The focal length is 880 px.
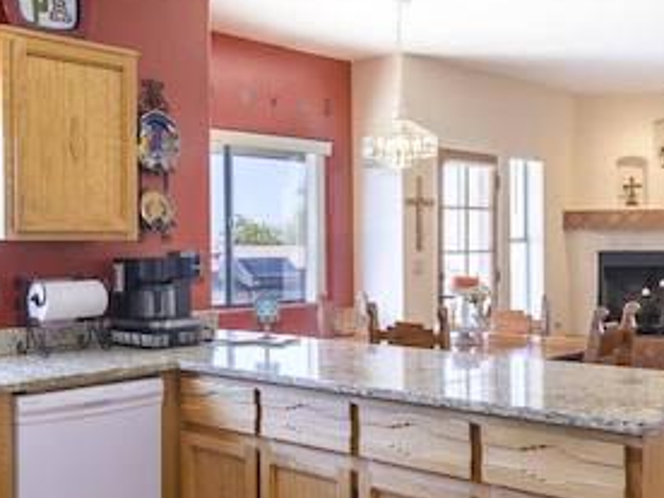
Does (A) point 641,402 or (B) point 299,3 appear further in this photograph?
(B) point 299,3

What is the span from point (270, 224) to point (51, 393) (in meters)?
3.42

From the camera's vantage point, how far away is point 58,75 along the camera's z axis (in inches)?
123

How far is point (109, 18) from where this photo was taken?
11.9ft

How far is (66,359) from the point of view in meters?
3.12

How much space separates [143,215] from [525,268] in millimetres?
5147

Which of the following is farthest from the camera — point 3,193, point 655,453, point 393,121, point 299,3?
point 393,121

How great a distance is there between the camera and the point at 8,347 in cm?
322

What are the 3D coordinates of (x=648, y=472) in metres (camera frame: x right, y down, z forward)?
(0.73, 0.53, 2.16)

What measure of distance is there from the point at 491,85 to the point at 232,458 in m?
5.06

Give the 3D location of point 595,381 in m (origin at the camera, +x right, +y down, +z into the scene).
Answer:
(0.76, 0.39, 2.69)

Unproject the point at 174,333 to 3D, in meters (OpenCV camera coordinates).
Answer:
(-0.63, 0.33, 3.42)

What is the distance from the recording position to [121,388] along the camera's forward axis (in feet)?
9.61

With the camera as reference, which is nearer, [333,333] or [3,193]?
[3,193]

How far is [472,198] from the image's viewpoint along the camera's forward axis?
286 inches

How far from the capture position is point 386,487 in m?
2.57

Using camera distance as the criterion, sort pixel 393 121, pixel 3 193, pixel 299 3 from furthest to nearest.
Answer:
pixel 393 121 → pixel 299 3 → pixel 3 193

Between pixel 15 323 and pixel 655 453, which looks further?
pixel 15 323

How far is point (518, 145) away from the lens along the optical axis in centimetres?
771

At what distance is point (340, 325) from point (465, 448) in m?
2.81

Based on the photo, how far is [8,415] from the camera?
2.63 meters

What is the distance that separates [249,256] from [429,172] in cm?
160

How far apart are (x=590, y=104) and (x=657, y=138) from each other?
2.27 ft
